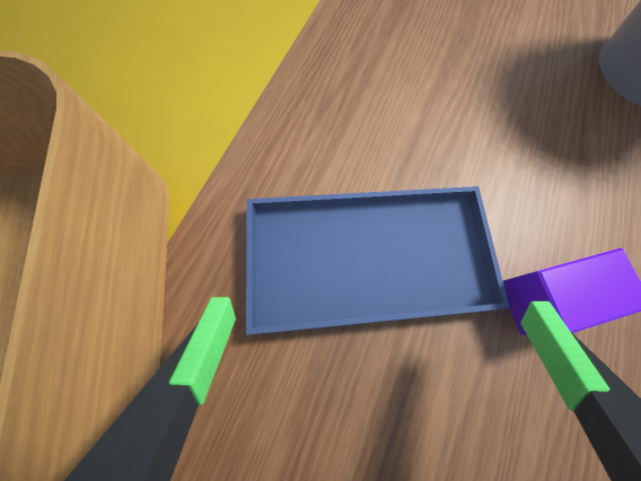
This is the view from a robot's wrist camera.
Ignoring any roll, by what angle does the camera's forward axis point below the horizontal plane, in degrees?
74°
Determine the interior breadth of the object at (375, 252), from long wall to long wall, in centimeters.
5.3 cm
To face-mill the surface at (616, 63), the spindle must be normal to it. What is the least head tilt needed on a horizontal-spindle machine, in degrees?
7°
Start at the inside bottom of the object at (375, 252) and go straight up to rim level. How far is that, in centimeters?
0.8 cm
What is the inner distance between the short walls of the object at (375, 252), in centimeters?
10.5 cm
